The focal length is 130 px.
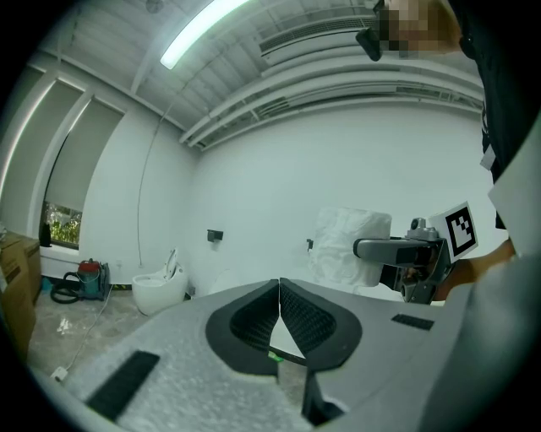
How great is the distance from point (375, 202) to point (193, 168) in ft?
8.931

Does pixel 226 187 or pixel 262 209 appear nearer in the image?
pixel 262 209

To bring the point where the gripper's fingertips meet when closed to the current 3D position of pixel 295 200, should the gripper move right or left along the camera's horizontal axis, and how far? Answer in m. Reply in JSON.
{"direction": "right", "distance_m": 0.181}

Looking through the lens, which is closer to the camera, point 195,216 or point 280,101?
point 280,101

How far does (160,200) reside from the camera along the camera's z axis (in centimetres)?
159.2

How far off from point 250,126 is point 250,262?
1.683m

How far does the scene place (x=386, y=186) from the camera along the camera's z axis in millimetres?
745

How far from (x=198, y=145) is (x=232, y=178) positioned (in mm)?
1287

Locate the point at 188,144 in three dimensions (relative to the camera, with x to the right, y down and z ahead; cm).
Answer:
(-154.2, -130.0, 188.6)

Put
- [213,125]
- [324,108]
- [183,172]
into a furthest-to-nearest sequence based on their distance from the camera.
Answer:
[183,172] > [213,125] > [324,108]

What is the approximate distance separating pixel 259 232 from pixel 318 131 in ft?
3.862

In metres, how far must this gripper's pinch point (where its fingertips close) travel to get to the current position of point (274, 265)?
0.979

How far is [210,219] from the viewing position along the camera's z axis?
154.1 cm

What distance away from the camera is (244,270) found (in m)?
1.140

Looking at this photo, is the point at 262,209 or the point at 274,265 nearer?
the point at 274,265

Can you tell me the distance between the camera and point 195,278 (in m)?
1.464

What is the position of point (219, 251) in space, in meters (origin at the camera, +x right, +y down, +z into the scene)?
(-0.607, 0.405, 1.349)

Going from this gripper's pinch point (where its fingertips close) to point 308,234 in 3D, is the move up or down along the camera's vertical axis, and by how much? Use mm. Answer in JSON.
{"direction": "down", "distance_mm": 86}

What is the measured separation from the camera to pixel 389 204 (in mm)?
715

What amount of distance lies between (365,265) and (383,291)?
841 mm

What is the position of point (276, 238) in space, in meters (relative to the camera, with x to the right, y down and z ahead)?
(0.031, 0.190, 1.070)

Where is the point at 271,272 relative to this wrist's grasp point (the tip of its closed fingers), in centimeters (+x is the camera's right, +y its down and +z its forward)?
(-2.0, 41.8, 90.7)

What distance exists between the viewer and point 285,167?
3.918ft

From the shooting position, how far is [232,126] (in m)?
1.891

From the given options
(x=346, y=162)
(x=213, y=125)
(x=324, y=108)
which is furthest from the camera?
(x=213, y=125)

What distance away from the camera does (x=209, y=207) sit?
1.617m

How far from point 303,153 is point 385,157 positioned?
0.716m
